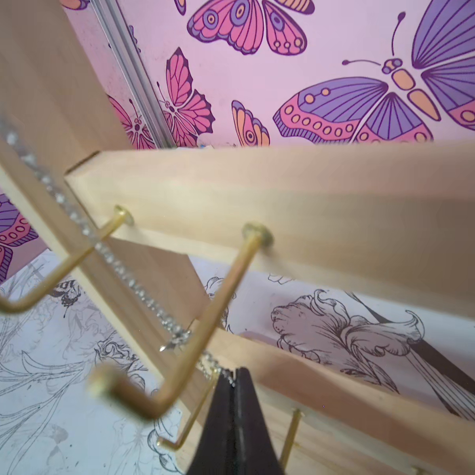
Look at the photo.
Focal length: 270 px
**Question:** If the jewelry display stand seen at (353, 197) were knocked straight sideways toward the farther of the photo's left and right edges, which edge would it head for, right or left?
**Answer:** Left

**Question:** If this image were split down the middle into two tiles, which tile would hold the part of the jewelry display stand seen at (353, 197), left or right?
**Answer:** Right

